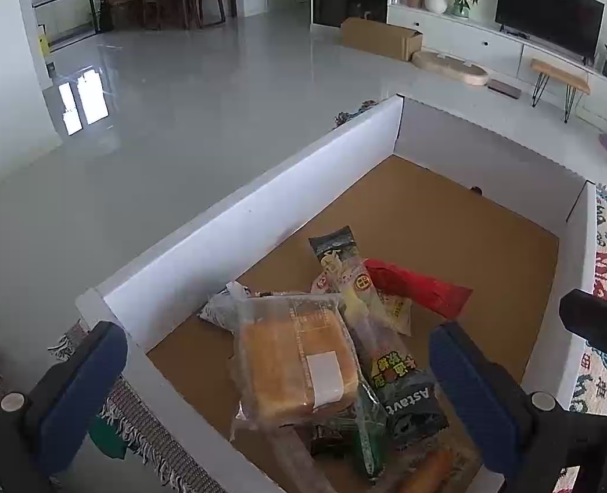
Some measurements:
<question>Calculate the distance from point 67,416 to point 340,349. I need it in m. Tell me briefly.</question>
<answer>Just about 0.18 meters.</answer>
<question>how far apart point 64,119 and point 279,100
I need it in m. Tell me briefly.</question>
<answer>Roughly 1.37 meters in a straight line.</answer>
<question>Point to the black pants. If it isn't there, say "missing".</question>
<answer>missing</answer>
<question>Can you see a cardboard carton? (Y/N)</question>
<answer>Y</answer>
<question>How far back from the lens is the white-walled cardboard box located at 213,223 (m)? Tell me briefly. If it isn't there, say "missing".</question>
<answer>About 0.28 meters.</answer>
